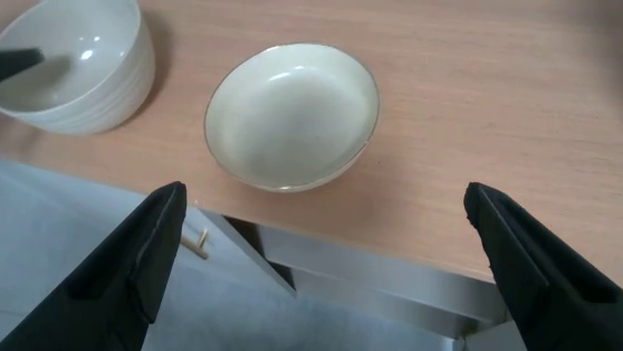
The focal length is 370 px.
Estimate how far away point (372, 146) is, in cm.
29.7
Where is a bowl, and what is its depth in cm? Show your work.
Pixel: (294, 110)
Edges: (250, 183), (333, 47)
Size in pixels = sqrt((333 - 250)^2 + (183 - 47)^2) = 159 px
Actual size ≈ 13.7 cm
Distance = focal length * actual size / size in pixels = 370 * 13.7 / 159 = 31.9 cm
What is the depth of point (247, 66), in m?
0.32
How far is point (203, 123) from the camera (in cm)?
33.1
